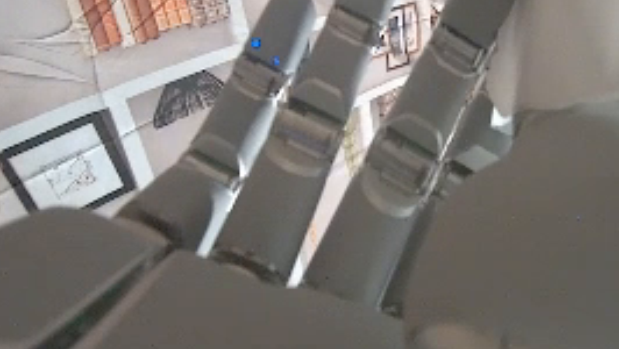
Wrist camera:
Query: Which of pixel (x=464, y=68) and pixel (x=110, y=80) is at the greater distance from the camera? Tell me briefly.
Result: Pixel (x=110, y=80) is further away.
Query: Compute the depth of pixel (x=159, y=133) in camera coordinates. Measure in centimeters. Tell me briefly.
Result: I'd say 67.1 cm.
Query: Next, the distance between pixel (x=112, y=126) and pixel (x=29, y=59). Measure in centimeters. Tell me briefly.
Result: The distance is about 10.4 cm.
